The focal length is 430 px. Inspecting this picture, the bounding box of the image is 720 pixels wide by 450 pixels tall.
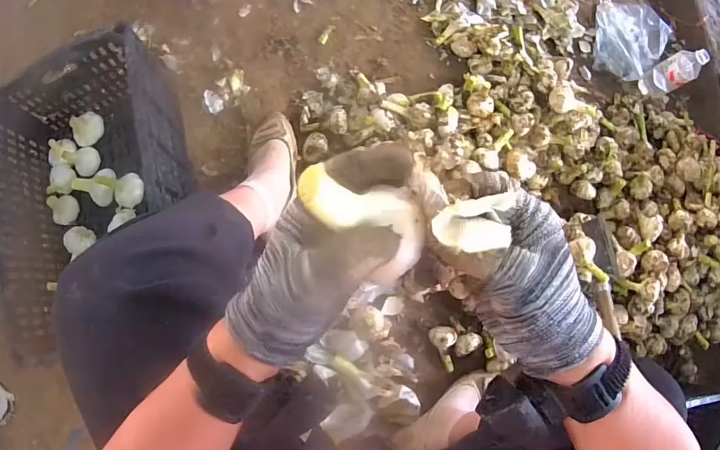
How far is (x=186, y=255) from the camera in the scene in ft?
1.073

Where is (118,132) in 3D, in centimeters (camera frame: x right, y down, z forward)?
(-42.8, -17.0, 66.9)

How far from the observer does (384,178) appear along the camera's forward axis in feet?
0.763

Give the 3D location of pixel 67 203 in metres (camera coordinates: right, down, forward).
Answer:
(-0.474, -0.042, 0.581)

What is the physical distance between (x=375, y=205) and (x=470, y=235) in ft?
0.166

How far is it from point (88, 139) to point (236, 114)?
259 mm

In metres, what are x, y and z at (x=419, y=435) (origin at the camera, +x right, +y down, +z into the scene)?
(0.089, 0.309, 0.576)

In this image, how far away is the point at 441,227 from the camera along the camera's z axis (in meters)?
0.210

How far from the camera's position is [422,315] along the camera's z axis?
0.686 metres

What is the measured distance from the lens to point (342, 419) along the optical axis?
62.2 cm

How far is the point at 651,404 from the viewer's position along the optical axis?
0.219m

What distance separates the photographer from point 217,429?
10.00 inches

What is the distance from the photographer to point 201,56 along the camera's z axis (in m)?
0.697

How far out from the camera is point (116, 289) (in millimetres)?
268
